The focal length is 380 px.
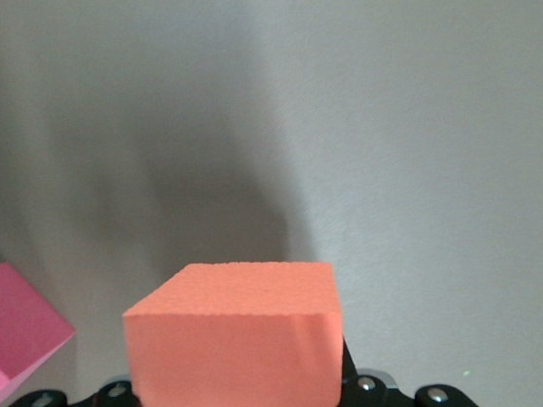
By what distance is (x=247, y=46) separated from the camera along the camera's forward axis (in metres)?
0.221

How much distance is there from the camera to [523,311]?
22.5 cm

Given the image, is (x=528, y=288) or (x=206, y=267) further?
(x=528, y=288)

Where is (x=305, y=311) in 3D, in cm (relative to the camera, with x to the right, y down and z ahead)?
(0.9, 2.9, 10.1)

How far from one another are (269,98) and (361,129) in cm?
5.7

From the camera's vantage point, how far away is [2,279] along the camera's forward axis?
21.5 centimetres

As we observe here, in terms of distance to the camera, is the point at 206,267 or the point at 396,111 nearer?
the point at 206,267

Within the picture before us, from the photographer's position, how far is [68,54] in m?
0.222

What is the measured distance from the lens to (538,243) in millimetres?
224

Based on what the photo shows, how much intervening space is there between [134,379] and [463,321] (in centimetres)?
19.8

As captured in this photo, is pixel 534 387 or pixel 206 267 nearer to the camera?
pixel 206 267

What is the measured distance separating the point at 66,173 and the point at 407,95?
20.5 cm

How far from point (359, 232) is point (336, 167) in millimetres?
41

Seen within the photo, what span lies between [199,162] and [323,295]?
0.133 metres

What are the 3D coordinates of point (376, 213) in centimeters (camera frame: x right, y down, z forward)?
(6.2, 0.6, 22.4)

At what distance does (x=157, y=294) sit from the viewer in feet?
0.392

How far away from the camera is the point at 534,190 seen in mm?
223

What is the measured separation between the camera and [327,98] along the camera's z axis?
222mm

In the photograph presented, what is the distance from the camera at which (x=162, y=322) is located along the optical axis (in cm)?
10.0

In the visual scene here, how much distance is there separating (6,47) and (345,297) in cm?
24.4

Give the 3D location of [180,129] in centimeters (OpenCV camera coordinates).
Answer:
(-5.3, -4.3, 22.3)
